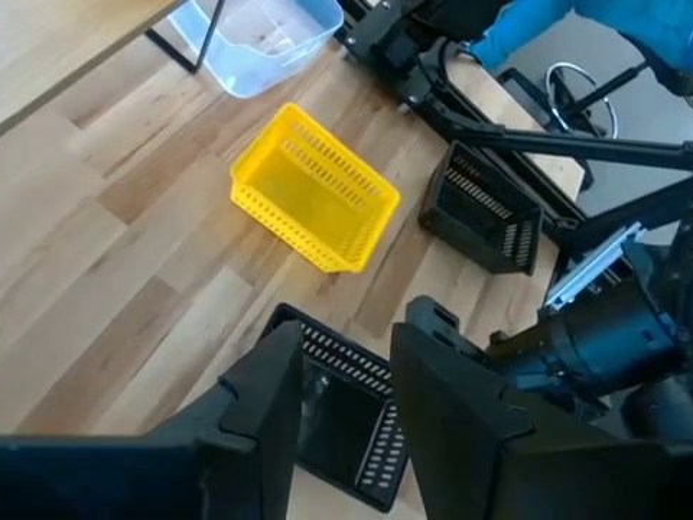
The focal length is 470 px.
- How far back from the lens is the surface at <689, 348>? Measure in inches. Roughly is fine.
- Roughly 11 inches.
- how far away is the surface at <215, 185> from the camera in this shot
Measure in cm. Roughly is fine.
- 46 centimeters or so.
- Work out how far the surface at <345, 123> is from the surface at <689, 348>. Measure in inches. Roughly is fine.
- Roughly 16 inches.
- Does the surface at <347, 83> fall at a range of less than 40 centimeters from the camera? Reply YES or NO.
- NO
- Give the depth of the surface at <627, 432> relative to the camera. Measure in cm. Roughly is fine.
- The camera is 30 centimeters from the surface at <627, 432>.
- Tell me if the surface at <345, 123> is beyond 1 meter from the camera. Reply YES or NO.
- NO
